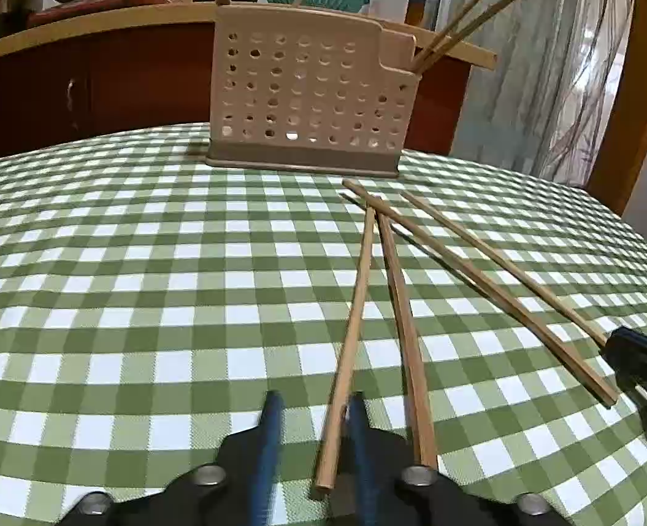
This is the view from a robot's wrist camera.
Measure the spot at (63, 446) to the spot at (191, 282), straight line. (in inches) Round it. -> I get 4 inches.
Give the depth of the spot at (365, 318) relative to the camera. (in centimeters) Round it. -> The camera is 18 centimeters from the spot at (365, 318).
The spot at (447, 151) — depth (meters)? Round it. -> Its depth is about 0.77 meters.
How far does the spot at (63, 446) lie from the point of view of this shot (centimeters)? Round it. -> 10 centimeters, roughly.
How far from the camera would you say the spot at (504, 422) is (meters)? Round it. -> The depth is 0.13 meters.
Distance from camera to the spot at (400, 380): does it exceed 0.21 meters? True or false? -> false
